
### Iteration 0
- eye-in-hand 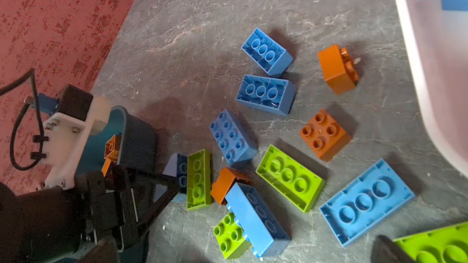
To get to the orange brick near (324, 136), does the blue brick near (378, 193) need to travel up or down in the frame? up

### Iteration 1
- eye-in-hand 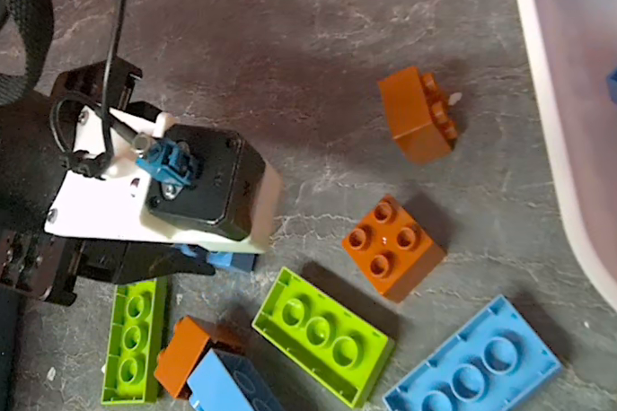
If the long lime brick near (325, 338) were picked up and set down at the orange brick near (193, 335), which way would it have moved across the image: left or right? left
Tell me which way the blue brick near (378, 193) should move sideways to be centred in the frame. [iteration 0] left
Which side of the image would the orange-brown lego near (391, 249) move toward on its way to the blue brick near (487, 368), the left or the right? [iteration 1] right
